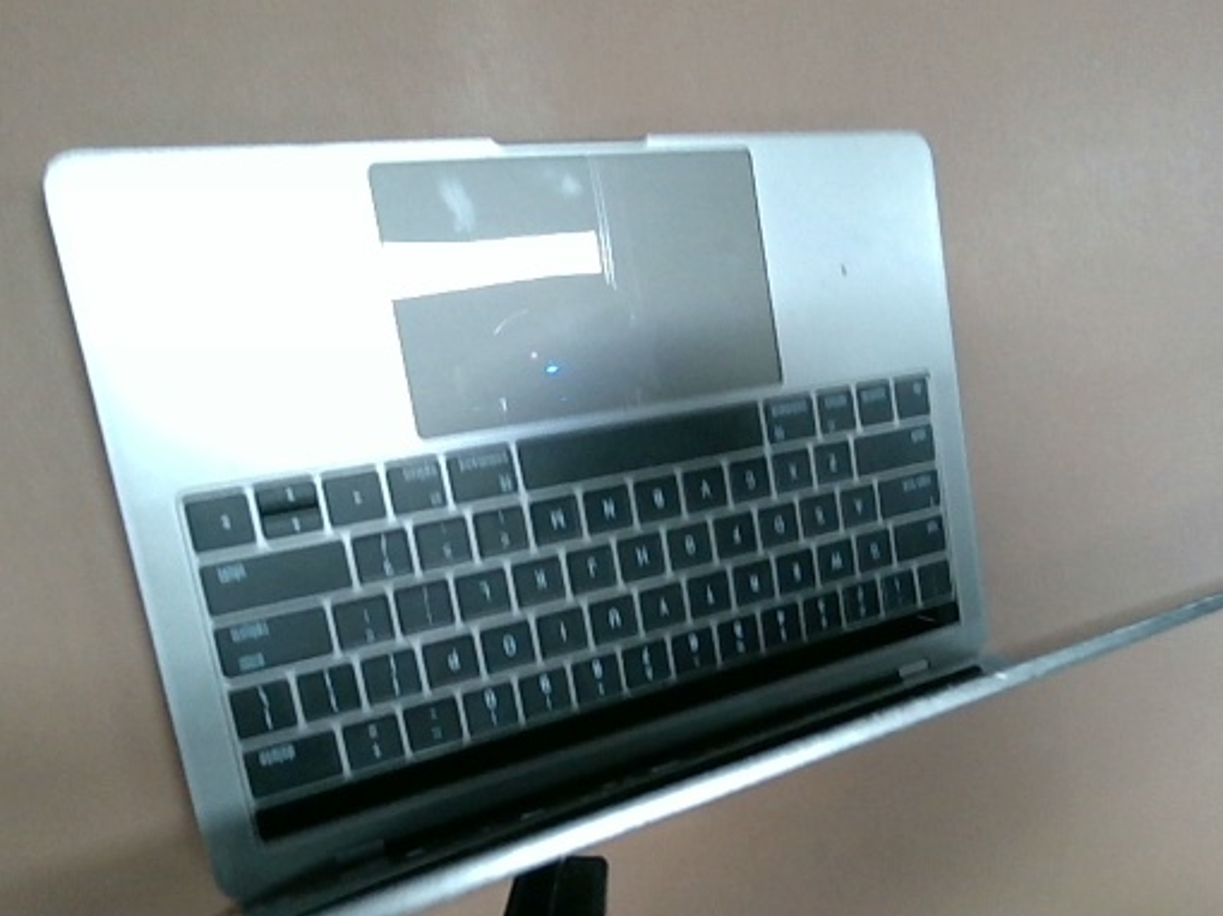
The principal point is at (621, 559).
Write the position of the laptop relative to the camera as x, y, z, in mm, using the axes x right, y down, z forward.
(-25, -26, 303)
